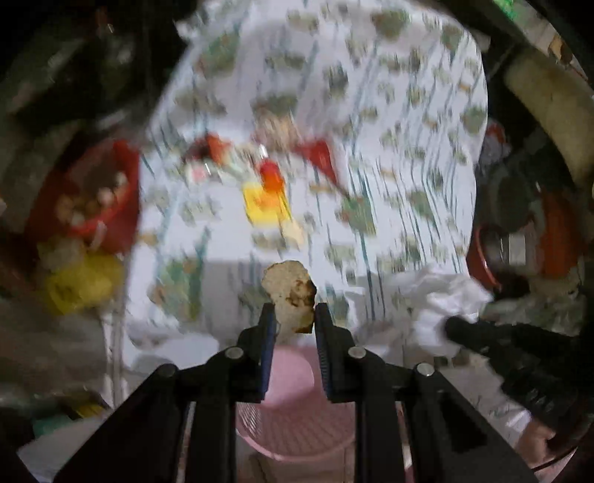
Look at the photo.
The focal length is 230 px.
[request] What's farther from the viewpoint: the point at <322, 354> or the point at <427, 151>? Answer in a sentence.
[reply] Measured from the camera, the farther of the point at <322, 354> and the point at <427, 151> is the point at <427, 151>.
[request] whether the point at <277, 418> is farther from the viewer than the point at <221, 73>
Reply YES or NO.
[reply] YES
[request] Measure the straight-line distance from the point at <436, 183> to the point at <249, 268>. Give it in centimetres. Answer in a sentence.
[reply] A straight line from the point at <436, 183> to the point at <249, 268> would be 42.5 cm long.
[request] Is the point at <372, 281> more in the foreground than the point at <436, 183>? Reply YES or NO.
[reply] YES
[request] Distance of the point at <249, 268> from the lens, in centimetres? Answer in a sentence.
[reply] The z-distance from the camera to the point at <249, 268> is 25.1 cm.
